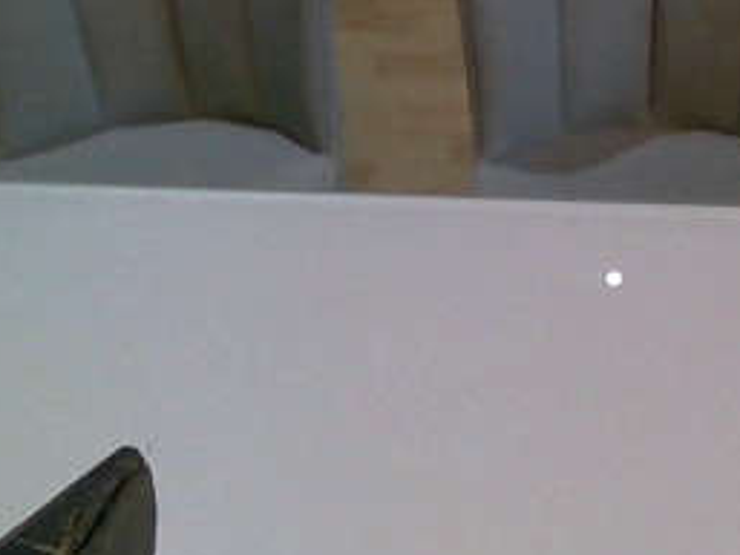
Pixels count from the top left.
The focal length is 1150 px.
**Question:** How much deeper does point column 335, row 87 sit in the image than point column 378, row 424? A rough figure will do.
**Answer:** Just about 0.67 m.

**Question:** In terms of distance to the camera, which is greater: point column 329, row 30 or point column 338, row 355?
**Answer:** The more distant is point column 329, row 30.

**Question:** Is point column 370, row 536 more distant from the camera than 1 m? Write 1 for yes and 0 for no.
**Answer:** 0

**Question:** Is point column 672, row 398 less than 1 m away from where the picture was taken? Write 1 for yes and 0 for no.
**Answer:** 1

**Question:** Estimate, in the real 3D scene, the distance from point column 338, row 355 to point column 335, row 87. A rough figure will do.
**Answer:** Around 0.67 m.

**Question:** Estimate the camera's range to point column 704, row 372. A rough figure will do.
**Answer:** Point column 704, row 372 sits about 0.65 m away.

